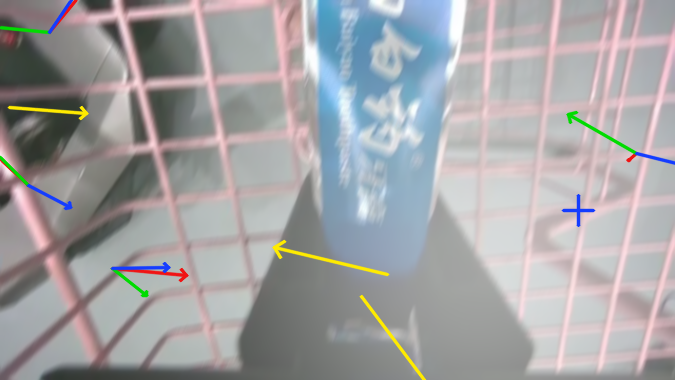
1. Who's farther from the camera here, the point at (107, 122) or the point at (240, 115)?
the point at (240, 115)
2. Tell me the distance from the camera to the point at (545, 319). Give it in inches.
35.1 in
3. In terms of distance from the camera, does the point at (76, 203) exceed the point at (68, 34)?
yep
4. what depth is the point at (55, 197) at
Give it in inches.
23.0 in
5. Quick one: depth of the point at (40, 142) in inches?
23.0 in
